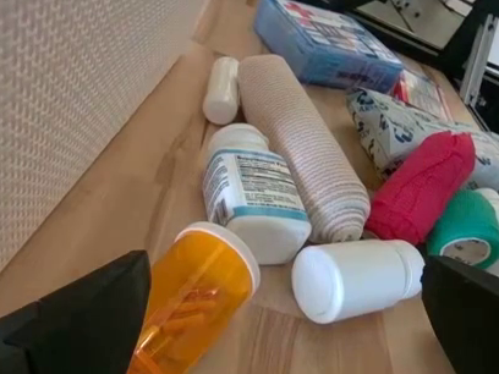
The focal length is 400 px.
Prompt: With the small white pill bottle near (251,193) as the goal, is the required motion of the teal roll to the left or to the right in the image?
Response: Left

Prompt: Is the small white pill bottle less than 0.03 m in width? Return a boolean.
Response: False

